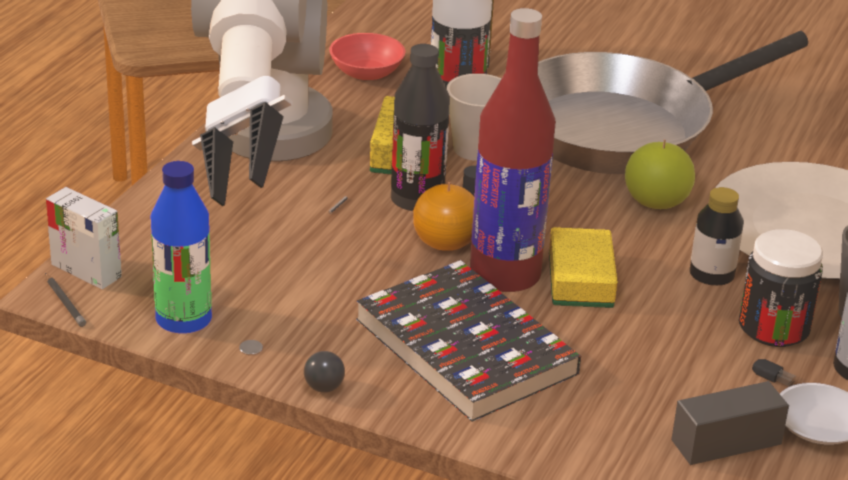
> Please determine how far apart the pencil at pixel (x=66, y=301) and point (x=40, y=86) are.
Around 2.0 metres.
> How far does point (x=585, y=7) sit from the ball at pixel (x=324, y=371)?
Around 0.9 metres.
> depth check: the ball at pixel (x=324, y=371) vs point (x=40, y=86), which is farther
Point (x=40, y=86).
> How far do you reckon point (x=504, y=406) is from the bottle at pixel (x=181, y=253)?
Around 0.3 metres.
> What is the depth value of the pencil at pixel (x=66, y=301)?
Around 1.8 metres.
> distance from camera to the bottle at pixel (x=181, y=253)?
Around 1.7 metres.
